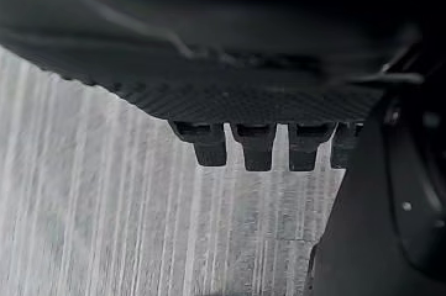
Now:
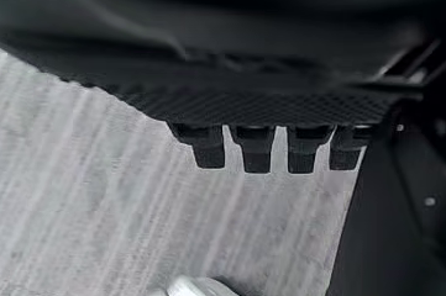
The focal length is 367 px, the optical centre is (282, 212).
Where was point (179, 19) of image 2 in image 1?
on the gripper
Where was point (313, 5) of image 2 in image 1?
on the gripper
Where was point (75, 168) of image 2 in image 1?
[26, 220]
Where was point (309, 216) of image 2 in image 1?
[276, 196]
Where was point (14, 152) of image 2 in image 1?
out of view
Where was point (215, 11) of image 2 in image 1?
on the gripper
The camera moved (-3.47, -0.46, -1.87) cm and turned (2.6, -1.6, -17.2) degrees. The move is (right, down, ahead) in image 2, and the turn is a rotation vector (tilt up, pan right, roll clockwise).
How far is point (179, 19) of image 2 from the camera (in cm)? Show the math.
Match in image 1: it moves with the camera, so can't triangulate
Estimated depth ≈ 4.7 cm
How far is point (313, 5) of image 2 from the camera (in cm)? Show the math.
Match in image 1: it moves with the camera, so can't triangulate
Estimated depth ≈ 4.5 cm
